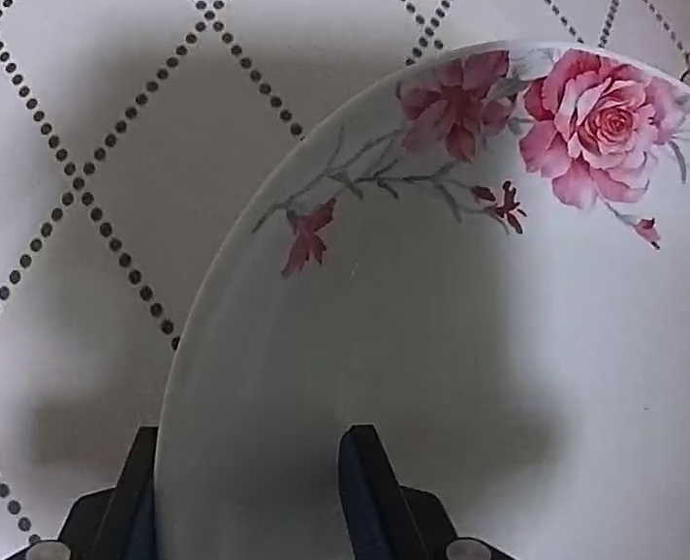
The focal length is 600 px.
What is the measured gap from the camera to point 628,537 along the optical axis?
5.96 inches

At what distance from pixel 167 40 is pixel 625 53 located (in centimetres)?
18.2

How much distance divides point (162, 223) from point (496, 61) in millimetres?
96

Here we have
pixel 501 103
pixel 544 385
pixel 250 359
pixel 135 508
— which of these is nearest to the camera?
pixel 135 508

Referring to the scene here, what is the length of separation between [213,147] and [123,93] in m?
0.03

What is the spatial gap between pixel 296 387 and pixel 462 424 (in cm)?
5.1

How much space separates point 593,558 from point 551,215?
9.8cm

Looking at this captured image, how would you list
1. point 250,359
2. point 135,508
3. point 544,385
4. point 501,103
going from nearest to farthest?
point 135,508 < point 250,359 < point 501,103 < point 544,385

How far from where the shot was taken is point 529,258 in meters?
0.16

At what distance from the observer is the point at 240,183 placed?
0.16 meters

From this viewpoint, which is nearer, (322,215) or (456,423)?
(322,215)

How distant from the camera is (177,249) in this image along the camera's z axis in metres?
0.15

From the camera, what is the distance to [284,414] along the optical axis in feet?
0.40

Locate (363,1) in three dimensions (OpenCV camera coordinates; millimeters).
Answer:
(9, -94, 187)

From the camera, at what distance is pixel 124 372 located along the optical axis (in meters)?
0.15

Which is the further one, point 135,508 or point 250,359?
point 250,359

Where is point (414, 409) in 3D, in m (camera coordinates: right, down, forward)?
(0.018, 0.032, 0.145)

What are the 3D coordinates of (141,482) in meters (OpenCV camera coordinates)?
(-0.034, 0.035, 0.093)

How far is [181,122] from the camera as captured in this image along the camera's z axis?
163 millimetres

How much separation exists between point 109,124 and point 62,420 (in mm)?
84

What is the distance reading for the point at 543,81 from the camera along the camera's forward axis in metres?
0.14

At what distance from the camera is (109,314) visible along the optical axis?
0.483ft
